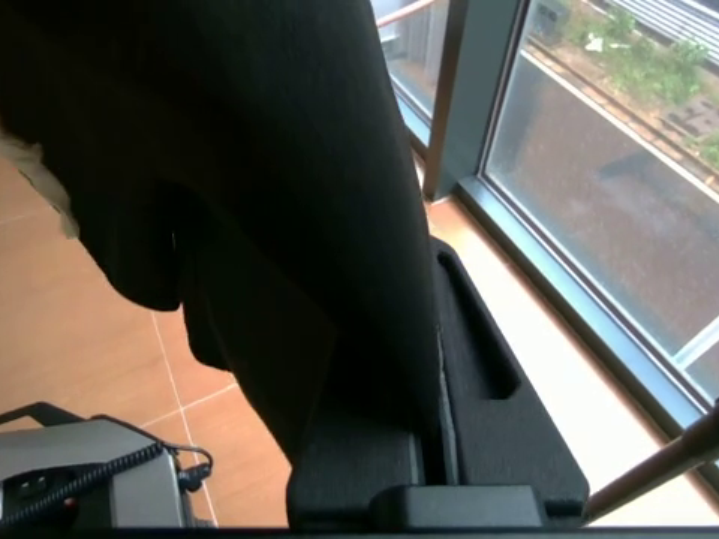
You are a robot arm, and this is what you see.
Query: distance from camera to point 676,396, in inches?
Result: ~39.3 inches
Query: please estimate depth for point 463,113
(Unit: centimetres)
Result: ~123.0 centimetres
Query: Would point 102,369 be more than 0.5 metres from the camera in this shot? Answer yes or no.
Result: yes
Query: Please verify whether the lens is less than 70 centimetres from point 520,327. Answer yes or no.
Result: no
